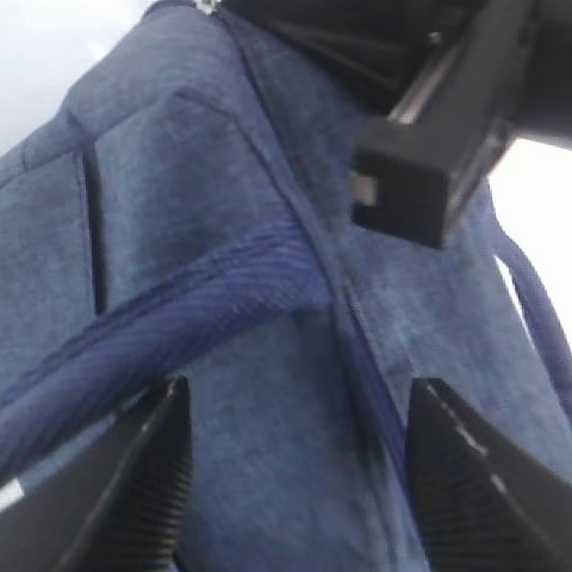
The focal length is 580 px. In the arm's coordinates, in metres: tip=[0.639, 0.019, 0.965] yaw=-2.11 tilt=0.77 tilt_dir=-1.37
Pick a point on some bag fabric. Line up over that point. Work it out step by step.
Bag fabric: at (267, 359)
Going straight down, the gripper lands at: (281, 416)
Gap right in the picture ≈ -0.003 m
Gap up in the picture ≈ 0.012 m
Picture right, in the arm's axes = (cos(yaw), sin(yaw)) = (cos(-2.11), sin(-2.11)) = (-0.513, -0.858)
Picture up, in the arm's axes = (-sin(yaw), cos(yaw)) = (0.858, -0.513)
Move = gap right * picture right + gap up * picture up = -0.003 * (-0.513, -0.858) + 0.012 * (0.858, -0.513) = (0.012, -0.004) m
Target = tip + move = (0.639, 0.019) + (0.012, -0.004) = (0.651, 0.015) m
Distance to move = sqrt(0.012^2 + (-0.004)^2) = 0.013 m
Lined up already (within 0.02 m)? 0.013 < 0.02, so yes
